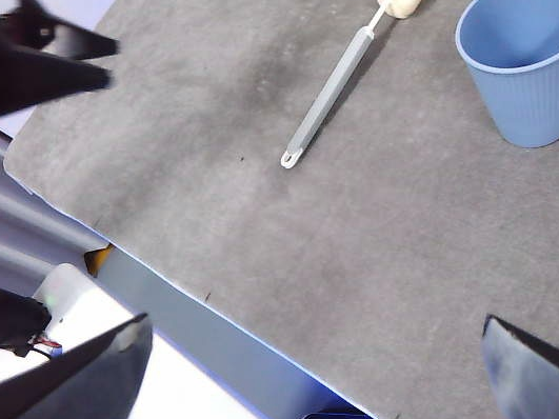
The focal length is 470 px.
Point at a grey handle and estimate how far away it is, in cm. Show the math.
Pixel: (355, 52)
Edge pixels: (284, 166), (369, 28)
Size in the image = sqrt((369 - 284)**2 + (166 - 28)**2) = 162 px
Actual size ~ 16.6 cm
Depth = focal length * actual size / size in the image = 470 * 16.6 / 162 = 48.2 cm
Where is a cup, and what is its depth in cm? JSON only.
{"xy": [523, 33], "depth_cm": 35.0}
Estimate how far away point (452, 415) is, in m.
0.33
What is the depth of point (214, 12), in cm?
66.7
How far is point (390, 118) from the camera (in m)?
0.46
